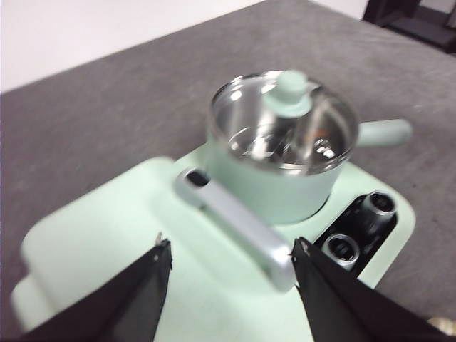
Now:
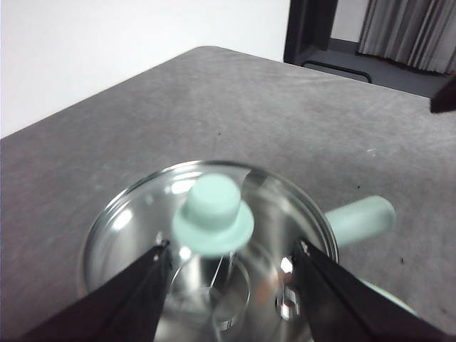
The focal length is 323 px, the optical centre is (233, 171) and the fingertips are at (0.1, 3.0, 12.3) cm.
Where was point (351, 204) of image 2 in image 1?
[380, 121]
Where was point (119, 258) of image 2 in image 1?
[230, 118]
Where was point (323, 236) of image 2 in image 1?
[352, 129]
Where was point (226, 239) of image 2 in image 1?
[293, 109]
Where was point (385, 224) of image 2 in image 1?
[400, 140]
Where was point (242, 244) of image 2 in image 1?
[301, 115]
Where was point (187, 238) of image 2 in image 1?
[272, 106]
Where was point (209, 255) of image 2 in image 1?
[282, 116]
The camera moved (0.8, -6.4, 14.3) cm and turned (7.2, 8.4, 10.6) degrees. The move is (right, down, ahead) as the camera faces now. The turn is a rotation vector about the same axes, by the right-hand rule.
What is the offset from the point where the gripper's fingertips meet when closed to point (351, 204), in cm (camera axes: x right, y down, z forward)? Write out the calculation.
Match in image 1: (380, 121)
Lens distortion: small
With the camera's turn undone = (380, 121) rotated by (-7.2, -8.4, -10.6) degrees = (317, 143)
Disparity in y = 143 - 204 = -61 px
Pixels from centre = 143 - 171 = -28 px
Depth = (focal length * move down - pixels from centre * move ahead) / disparity = (323 * (-6.4) - (-28) * 14.3) / (-61) = (-2067.2 - (-400.4)) / (-61) = -1666.8 / (-61) = 27.3 cm
Right of the camera = (x - centre x) * depth / focal length = (351 - 233) * 27.3 / 323 = 10.0 cm
Down from the camera = (y - centre y) * depth / focal length = (204 - 171) * 27.3 / 323 = 2.8 cm
From the fingertips = (right, down, depth) - fingertips = (10.0, 2.8, 27.3) - (0.1, 3.0, 12.3) = (9.9, -0.2, 15.0) cm
Would the fingertips close on that exact spot? no
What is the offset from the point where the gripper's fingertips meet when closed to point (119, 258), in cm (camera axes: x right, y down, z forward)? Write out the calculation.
Match in image 1: (230, 118)
Lens distortion: small
With the camera's turn undone = (230, 118) rotated by (-7.2, -8.4, -10.6) degrees = (177, 164)
Disparity in y = 164 - 258 = -94 px
Pixels from centre = 164 - 171 = -7 px
Depth = (focal length * move down - pixels from centre * move ahead) / disparity = (323 * (-6.4) - (-7) * 14.3) / (-94) = (-2067.2 - (-100.1)) / (-94) = -1967.1 / (-94) = 20.9 cm
Right of the camera = (x - centre x) * depth / focal length = (119 - 233) * 20.9 / 323 = -7.4 cm
Down from the camera = (y - centre y) * depth / focal length = (258 - 171) * 20.9 / 323 = 5.6 cm
From the fingertips = (right, down, depth) - fingertips = (-7.4, 5.6, 20.9) - (0.1, 3.0, 12.3) = (-7.5, 2.6, 8.6) cm
Would the fingertips close on that exact spot? no
